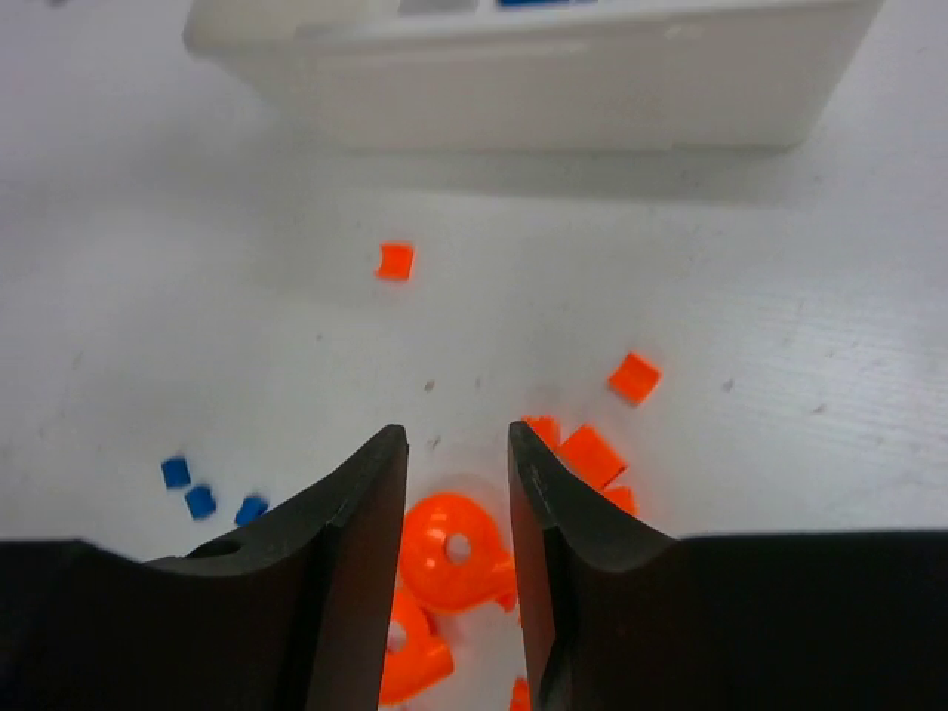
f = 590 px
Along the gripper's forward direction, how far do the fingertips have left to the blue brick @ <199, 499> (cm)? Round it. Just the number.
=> 6
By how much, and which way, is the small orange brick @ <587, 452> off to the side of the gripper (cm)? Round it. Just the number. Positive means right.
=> +5
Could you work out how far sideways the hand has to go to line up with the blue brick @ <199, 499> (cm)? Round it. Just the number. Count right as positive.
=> -14
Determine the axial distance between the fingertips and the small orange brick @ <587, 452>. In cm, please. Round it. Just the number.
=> 4
